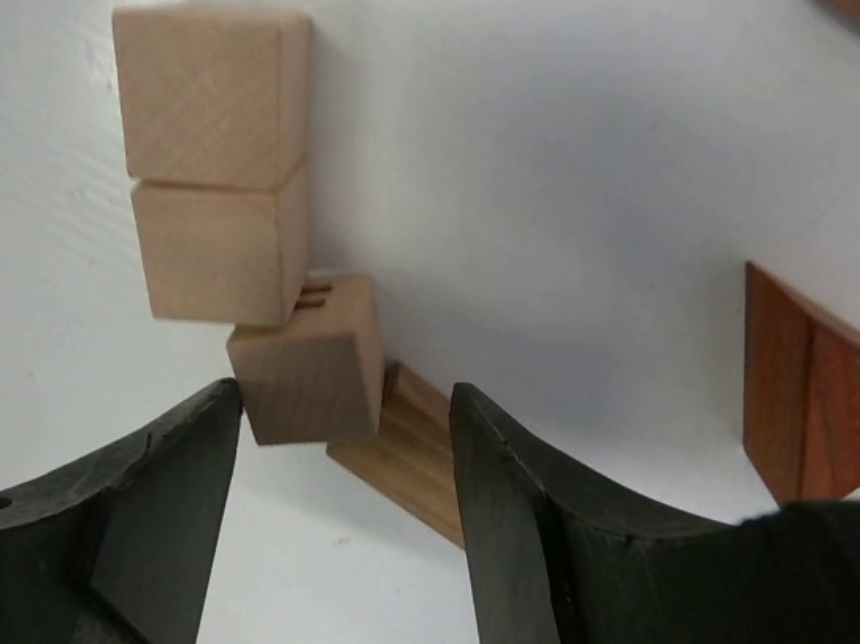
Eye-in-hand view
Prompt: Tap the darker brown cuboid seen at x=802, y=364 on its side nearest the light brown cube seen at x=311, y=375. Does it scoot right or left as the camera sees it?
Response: right

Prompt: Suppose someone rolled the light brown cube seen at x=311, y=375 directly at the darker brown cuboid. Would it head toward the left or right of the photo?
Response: right

